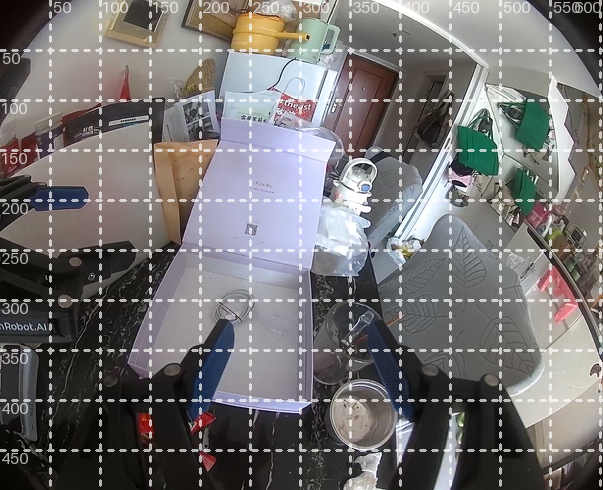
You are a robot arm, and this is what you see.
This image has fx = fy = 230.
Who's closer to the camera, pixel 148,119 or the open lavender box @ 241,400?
The open lavender box @ 241,400.

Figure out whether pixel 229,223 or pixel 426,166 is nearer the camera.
Pixel 229,223.

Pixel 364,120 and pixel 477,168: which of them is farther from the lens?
Pixel 364,120.

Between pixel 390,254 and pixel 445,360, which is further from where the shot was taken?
Pixel 390,254.

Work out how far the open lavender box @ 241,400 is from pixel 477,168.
About 203.7 cm.

